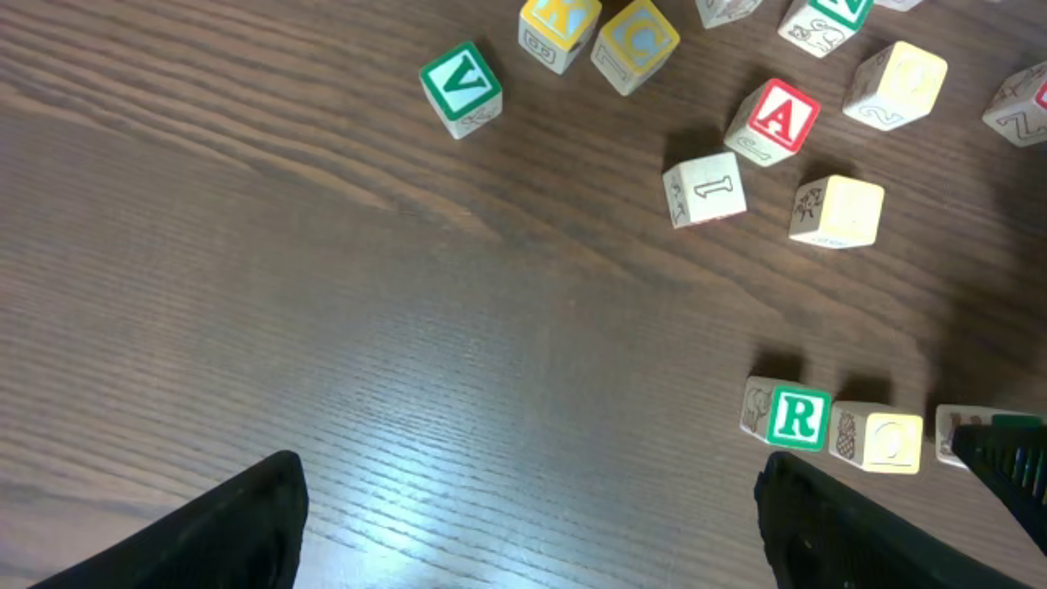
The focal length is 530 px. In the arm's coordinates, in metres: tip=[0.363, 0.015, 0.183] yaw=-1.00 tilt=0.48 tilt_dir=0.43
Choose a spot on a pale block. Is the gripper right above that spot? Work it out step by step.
Pale block: at (874, 432)
Where the gripper would land: (499, 365)
Offset right in the picture ≈ 0.188 m
Offset up in the picture ≈ -0.031 m
Picture right, in the arm's axes = (cos(yaw), sin(yaw)) = (cos(-1.00), sin(-1.00)) = (0.540, -0.841)
Picture up, in the arm's axes = (-sin(yaw), cos(yaw)) = (0.841, 0.540)
Move = offset right × picture right + offset up × picture up = 0.188 × (0.540, -0.841) + (-0.031) × (0.841, 0.540) = (0.075, -0.175) m
Goal = tip + move = (0.363, 0.015) + (0.075, -0.175) = (0.438, -0.160) m
Length of the move = √(0.075² + (-0.175)²) = 0.190 m
Lined up (within 0.02 m)? 0.190 ≥ 0.02, so no
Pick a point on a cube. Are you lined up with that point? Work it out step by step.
Cube: at (838, 210)
Where the gripper would land: (499, 365)
Offset right in the picture ≈ 0.167 m
Offset up in the picture ≈ 0.081 m
Picture right, in the arm's axes = (cos(yaw), sin(yaw)) = (cos(-1.00), sin(-1.00)) = (0.540, -0.841)
Picture up, in the arm's axes = (-sin(yaw), cos(yaw)) = (0.841, 0.540)
Move = offset right × picture right + offset up × picture up = 0.167 × (0.540, -0.841) + 0.081 × (0.841, 0.540) = (0.158, -0.097) m
Goal = tip + move = (0.363, 0.015) + (0.158, -0.097) = (0.521, -0.082) m
Length of the move = √(0.158² + (-0.097)²) = 0.185 m
Lined up (within 0.02 m)? 0.185 ≥ 0.02, so no
